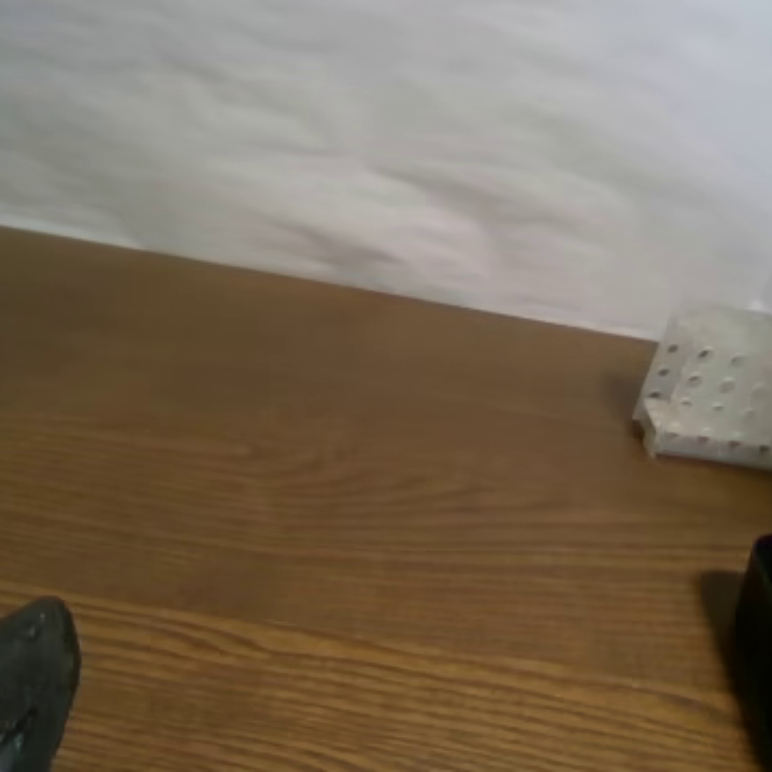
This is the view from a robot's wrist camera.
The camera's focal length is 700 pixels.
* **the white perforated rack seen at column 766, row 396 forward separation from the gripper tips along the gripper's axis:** 35.3 centimeters.
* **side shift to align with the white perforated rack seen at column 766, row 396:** 21.4 centimeters to the right.
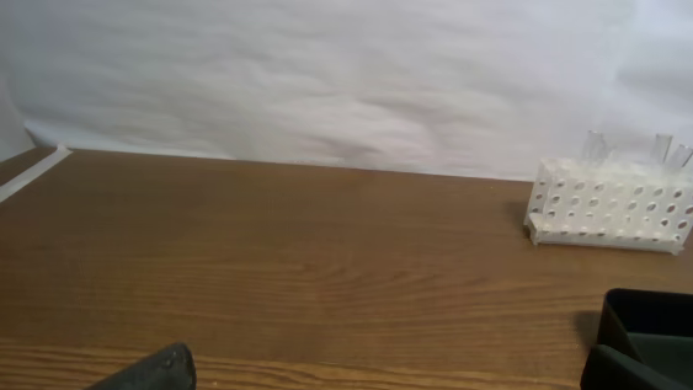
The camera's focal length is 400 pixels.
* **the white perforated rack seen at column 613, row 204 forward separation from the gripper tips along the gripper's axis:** 35.8 centimeters.
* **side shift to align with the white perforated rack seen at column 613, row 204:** 23.7 centimeters to the right.
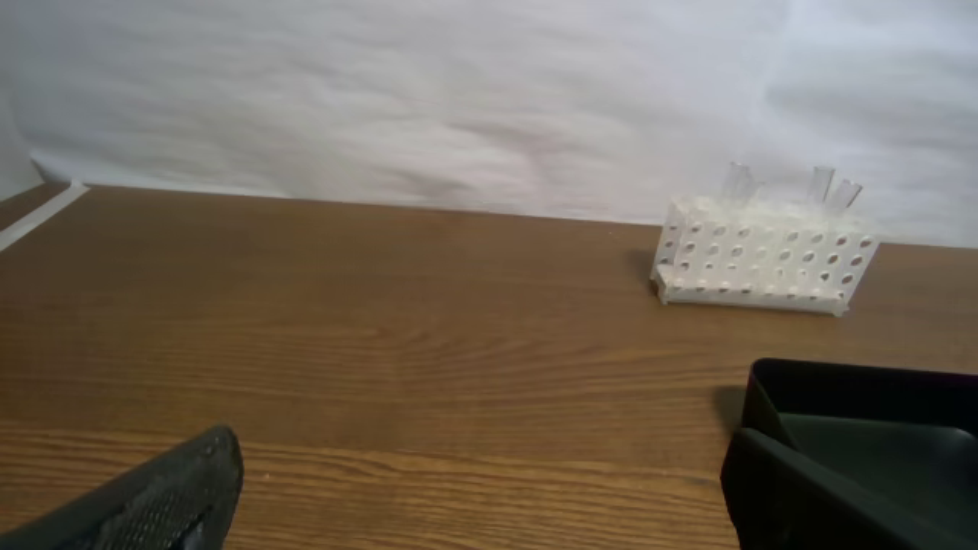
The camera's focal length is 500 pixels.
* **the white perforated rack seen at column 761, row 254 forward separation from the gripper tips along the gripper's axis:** 35.8 centimeters.
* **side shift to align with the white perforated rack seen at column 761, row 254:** 23.7 centimeters to the right.
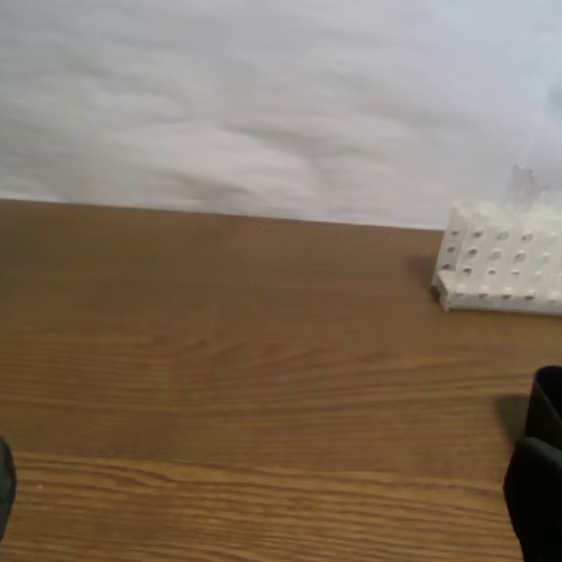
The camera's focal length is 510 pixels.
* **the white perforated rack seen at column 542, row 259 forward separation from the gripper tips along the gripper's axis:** 35.8 centimeters.
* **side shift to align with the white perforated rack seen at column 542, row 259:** 23.4 centimeters to the right.
